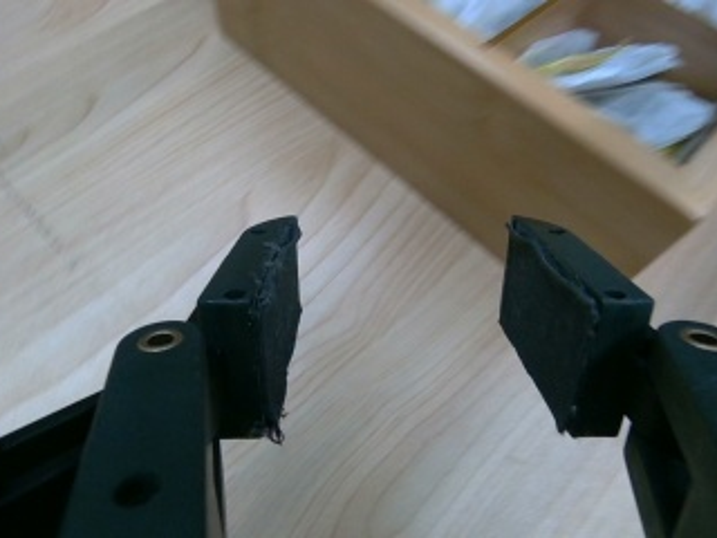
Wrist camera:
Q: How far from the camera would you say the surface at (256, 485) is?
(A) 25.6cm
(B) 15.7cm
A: (B)
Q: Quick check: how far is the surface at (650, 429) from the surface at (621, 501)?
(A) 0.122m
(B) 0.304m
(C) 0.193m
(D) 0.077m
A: (A)
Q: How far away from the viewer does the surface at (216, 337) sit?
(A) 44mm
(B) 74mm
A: (B)
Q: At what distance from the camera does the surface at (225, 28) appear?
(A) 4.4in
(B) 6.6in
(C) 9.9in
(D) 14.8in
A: (C)
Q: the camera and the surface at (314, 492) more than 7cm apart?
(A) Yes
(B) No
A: (A)
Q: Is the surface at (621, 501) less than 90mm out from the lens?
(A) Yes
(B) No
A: (B)
